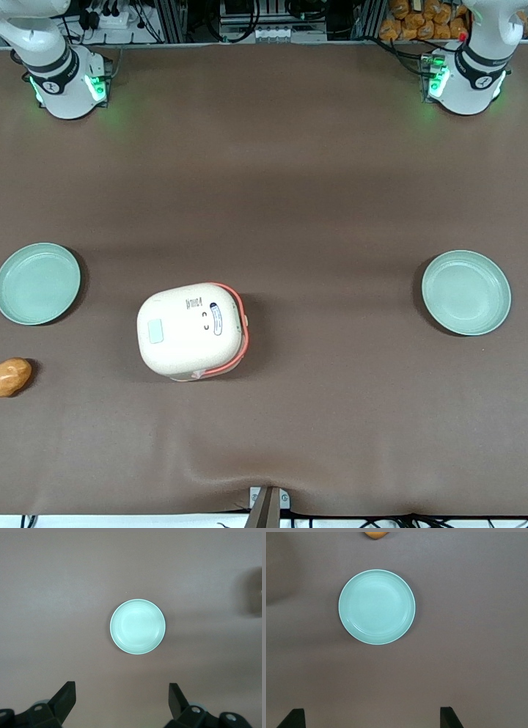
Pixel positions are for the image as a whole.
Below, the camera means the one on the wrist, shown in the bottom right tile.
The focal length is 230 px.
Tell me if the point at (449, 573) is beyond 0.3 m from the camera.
Yes
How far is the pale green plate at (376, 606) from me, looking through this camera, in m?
0.595 m
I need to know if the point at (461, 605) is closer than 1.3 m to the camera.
Yes
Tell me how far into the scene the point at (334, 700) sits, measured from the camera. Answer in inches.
26.8 in
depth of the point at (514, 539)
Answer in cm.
57.2 cm
